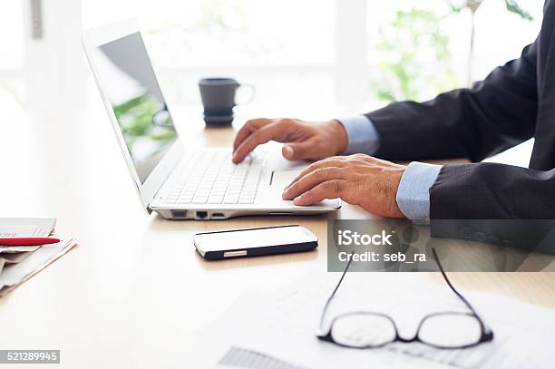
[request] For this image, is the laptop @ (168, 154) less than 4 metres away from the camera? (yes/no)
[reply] Yes.
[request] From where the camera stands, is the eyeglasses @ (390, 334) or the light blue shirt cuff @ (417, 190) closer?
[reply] The eyeglasses.
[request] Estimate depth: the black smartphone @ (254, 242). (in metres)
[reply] 1.160 metres.
